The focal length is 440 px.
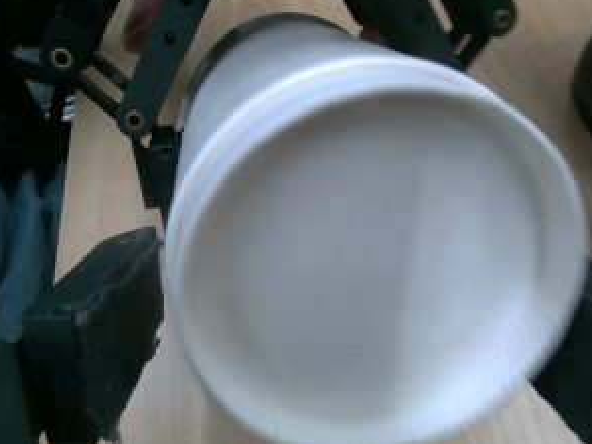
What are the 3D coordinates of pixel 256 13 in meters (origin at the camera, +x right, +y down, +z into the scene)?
(-0.026, -0.140, 0.296)

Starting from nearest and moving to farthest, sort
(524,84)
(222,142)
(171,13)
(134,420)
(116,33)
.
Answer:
1. (222,142)
2. (171,13)
3. (134,420)
4. (524,84)
5. (116,33)

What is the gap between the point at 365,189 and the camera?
60 mm

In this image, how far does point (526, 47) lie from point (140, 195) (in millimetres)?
221

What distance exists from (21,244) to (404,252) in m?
0.234

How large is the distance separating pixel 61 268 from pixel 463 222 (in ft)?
0.723

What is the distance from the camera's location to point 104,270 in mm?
74

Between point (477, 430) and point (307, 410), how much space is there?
0.377 feet

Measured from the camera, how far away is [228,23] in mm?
296

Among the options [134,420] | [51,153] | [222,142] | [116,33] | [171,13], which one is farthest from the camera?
[116,33]

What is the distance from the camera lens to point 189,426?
6.91 inches

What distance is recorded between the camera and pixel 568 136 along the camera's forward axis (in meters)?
0.205

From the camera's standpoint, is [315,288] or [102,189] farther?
[102,189]

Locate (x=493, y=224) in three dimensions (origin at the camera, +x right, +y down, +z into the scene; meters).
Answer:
(0.029, 0.000, 0.064)

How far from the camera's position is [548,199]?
6.3 cm

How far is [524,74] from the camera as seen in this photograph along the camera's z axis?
0.227 metres

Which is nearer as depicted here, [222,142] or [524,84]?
[222,142]

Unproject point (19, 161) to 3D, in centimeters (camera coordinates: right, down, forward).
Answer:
(-17.6, -3.9, 27.7)

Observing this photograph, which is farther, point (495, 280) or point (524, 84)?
point (524, 84)

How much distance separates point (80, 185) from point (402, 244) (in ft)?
0.779

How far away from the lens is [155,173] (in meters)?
0.132

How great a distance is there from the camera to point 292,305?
0.065 m
